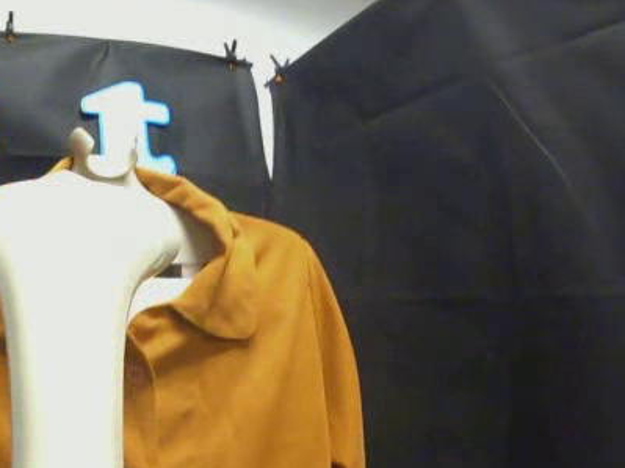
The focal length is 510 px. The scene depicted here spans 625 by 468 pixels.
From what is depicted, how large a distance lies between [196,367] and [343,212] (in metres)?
0.758

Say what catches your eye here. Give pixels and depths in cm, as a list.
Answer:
- garment steamer (61,409): 11.5 cm

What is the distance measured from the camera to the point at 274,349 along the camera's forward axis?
0.425 m

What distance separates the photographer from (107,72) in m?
1.090

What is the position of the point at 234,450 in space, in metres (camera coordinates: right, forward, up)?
(-0.052, 0.376, -0.196)

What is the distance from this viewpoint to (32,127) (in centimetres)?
91.2

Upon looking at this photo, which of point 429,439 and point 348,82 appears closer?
point 429,439

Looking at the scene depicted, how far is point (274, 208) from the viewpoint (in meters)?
1.308

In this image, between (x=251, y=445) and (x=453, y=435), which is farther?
(x=453, y=435)

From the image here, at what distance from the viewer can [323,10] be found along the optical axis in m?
1.954

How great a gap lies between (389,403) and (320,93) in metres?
0.802

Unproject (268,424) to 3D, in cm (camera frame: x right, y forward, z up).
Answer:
(-2.8, 40.0, -17.8)

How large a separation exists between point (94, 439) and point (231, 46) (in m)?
1.480

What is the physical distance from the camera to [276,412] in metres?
0.407

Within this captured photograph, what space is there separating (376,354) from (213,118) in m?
0.740

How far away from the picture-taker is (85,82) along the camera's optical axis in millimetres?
1039

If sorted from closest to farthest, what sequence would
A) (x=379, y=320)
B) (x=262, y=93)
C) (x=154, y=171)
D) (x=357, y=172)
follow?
(x=154, y=171), (x=379, y=320), (x=357, y=172), (x=262, y=93)

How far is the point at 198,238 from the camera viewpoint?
44.1 cm
